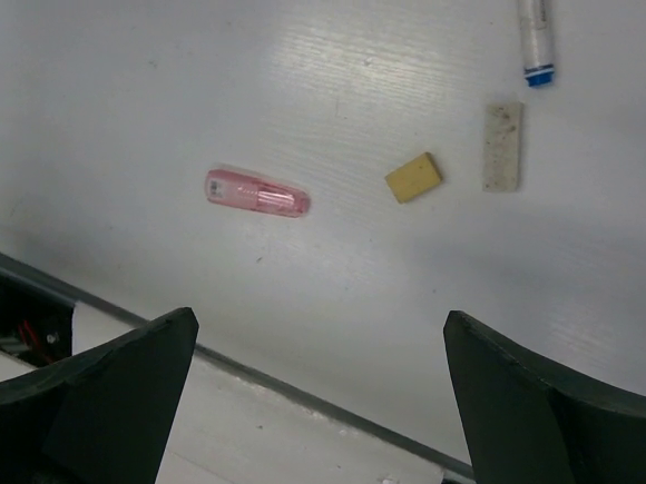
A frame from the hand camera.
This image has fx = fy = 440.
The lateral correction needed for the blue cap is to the right.
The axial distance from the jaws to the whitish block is fifteen centimetres.
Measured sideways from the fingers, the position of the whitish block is eleven centimetres right.
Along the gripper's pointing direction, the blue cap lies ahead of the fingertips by sixteen centimetres.
